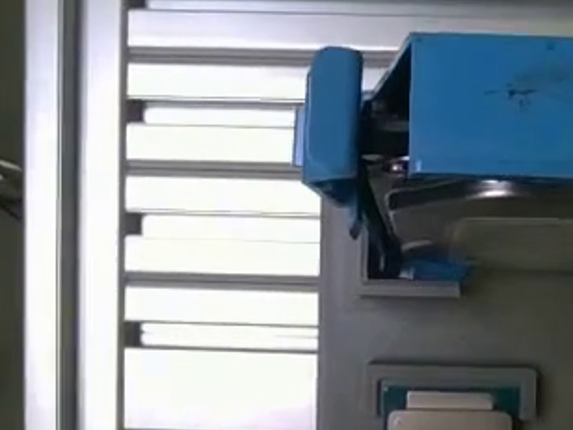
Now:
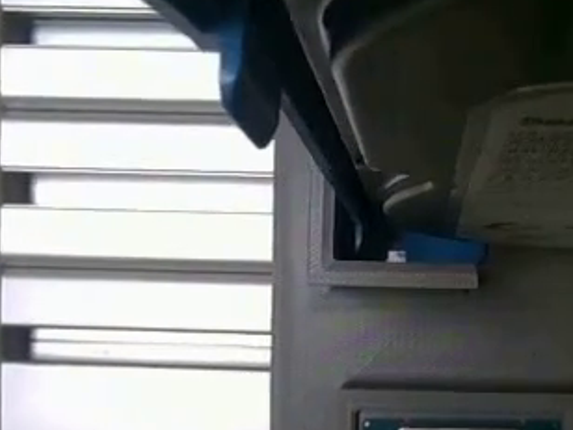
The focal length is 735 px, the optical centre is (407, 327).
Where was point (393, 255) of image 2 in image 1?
[404, 273]
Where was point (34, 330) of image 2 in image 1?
[145, 325]
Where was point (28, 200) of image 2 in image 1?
[142, 233]
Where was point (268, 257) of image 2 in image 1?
[316, 274]
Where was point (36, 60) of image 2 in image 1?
[151, 134]
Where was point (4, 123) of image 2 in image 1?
[128, 178]
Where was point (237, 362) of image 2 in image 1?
[293, 347]
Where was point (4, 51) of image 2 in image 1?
[129, 127]
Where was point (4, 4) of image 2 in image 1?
[129, 94]
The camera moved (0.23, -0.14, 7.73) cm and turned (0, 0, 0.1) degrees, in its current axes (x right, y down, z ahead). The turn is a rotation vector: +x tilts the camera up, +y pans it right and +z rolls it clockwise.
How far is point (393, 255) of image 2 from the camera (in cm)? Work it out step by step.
In image 1: (404, 273)
Lens distortion: small
With the camera's turn undone = (404, 273) rotated by (0, 0, -0.1) degrees = (404, 273)
Disparity in y = 273 - 255 = 18 px
Pixels from centre = 273 - 327 = -54 px
Depth = (focal length × move down - pixels from centre × move ahead) / disparity = (735 × (-0.14) - (-54) × 7.73) / 18 = (-102.9 - (-417.42)) / 18 = 314.52 / 18 = 17.5 cm
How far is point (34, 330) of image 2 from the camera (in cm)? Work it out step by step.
In image 1: (145, 325)
Lens distortion: small
With the camera's turn undone = (145, 325) rotated by (0, 0, -0.1) degrees = (145, 325)
Disparity in x = 145 - 34 = 111 px
Pixels from centre = 145 - 407 = -262 px
Depth = (focal length × move right - pixels from centre × move ahead) / disparity = (735 × 0.23 - (-262) × 7.73) / 111 = (169.05 - (-2025.26)) / 111 = 2194.31 / 111 = 19.8 cm
